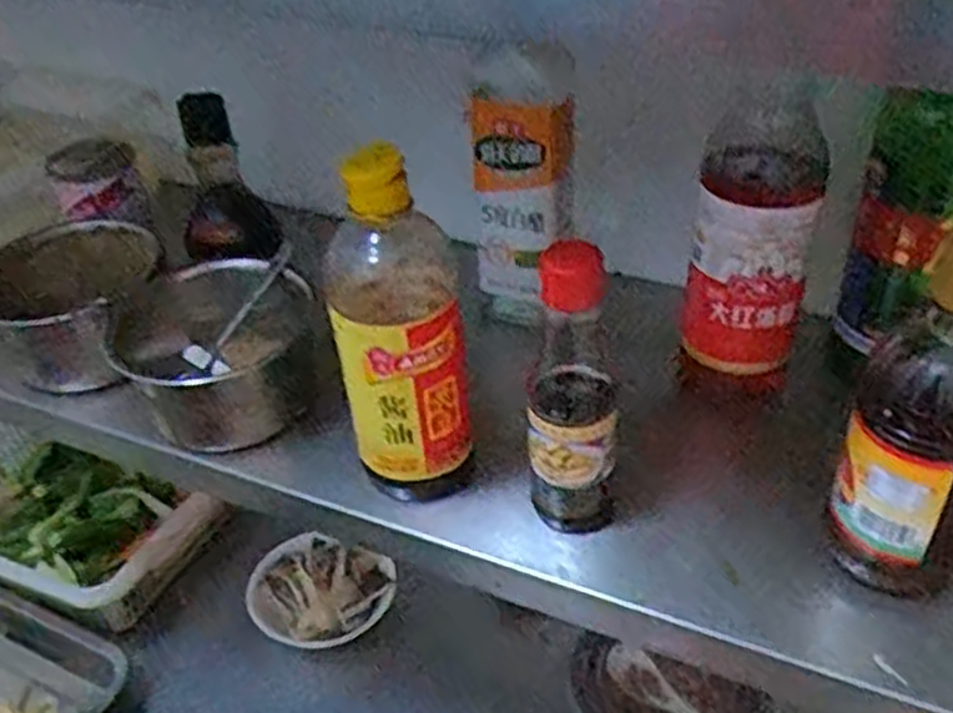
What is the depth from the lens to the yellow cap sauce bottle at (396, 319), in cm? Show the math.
Edges: (375, 140), (415, 501)
Physical size across the view ≈ 19.6 cm
Apparent size = √((415 - 375)² + (501 - 140)²) = 363 px
Focal length ≈ 920 px
Distance = focal length × physical size / apparent size = 920 × 19.6 / 363 = 49.7 cm
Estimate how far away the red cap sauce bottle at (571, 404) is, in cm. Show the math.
Edges: (573, 238), (571, 533)
Physical size across the view ≈ 15.4 cm
Apparent size = √((573 - 571)² + (533 - 238)²) = 295 px
Distance = focal length × physical size / apparent size = 920 × 15.4 / 295 = 48.0 cm
